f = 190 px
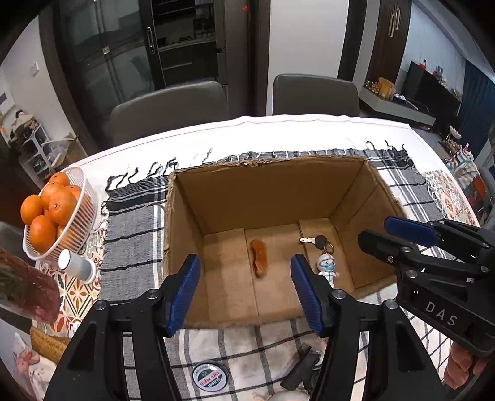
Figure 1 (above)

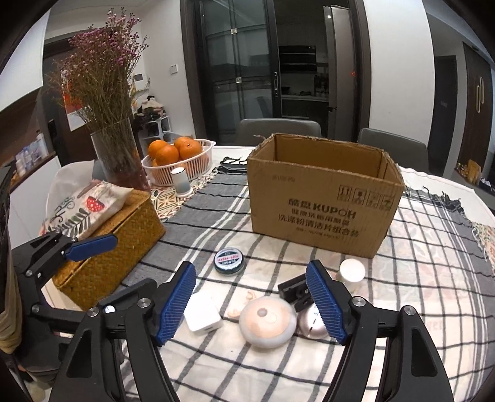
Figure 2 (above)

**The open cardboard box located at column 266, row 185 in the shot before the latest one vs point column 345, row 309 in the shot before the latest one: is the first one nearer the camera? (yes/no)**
No.

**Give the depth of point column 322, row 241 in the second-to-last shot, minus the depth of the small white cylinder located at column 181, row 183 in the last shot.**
-20.2 cm.

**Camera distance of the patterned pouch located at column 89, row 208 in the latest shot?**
About 24.3 cm.

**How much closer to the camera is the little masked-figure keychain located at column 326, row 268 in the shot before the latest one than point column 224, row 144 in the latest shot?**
166.3 cm.

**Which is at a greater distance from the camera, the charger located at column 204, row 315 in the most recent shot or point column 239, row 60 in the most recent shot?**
Point column 239, row 60 in the most recent shot.

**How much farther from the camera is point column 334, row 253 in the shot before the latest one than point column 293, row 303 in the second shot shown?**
4.2 cm.

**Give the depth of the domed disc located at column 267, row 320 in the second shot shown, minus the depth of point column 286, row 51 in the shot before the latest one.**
-74.1 cm.

